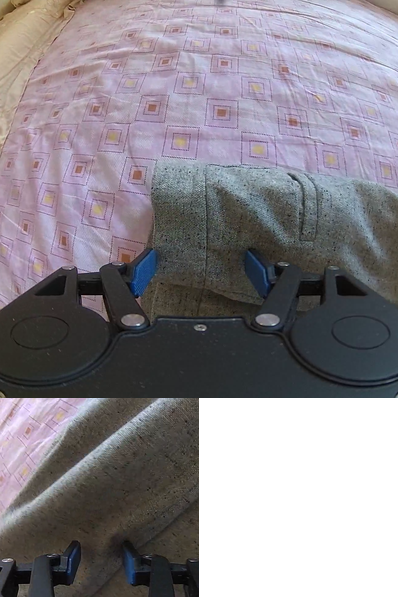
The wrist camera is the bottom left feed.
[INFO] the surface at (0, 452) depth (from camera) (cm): 30.9
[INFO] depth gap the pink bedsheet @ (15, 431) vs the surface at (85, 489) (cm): 16.2
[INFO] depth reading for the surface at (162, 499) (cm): 12.2
